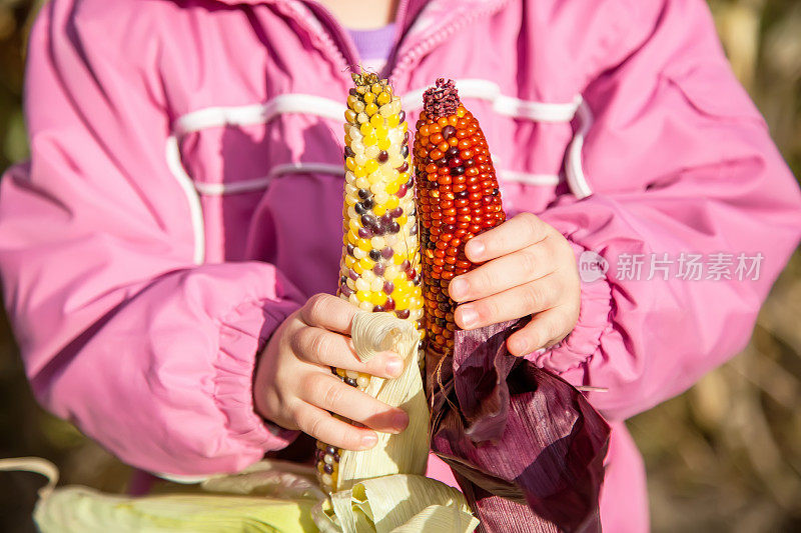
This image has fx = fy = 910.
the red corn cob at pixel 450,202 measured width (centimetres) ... 3.4
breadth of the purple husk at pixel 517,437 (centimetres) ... 6.3
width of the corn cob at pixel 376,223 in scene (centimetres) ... 3.0
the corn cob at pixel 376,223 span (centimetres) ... 17.1
